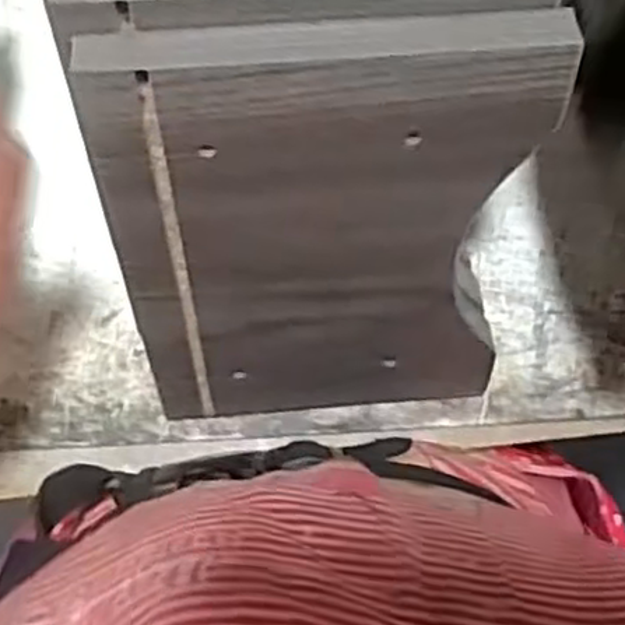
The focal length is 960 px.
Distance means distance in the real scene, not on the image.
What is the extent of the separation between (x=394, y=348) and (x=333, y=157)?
115 mm

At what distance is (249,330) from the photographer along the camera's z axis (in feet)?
1.25

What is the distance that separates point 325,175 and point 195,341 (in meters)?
0.10

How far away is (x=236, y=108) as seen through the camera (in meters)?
0.29

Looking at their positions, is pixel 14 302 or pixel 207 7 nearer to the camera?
pixel 207 7

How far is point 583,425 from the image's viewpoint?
1.490ft

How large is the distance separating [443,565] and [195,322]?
6.07 inches

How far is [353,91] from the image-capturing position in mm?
285

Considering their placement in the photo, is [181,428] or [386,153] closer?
[386,153]

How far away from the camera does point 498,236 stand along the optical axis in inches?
17.56

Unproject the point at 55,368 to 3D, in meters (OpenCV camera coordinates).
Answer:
(-0.116, 0.025, 0.437)

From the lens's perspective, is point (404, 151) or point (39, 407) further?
point (39, 407)

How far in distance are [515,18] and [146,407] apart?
0.24 metres

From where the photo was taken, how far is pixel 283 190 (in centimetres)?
32.2

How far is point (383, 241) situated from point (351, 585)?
0.15 metres

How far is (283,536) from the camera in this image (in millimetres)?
251

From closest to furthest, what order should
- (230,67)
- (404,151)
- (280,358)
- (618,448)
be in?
1. (230,67)
2. (404,151)
3. (280,358)
4. (618,448)

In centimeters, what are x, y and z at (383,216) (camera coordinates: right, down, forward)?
(2.5, -3.3, 33.6)

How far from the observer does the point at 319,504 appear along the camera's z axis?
28.1 centimetres

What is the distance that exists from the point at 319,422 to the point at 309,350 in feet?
0.20

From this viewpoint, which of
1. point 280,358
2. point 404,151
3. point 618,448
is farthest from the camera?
point 618,448

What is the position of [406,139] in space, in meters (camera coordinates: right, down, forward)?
(0.029, -0.054, 0.305)

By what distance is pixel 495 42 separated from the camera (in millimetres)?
282
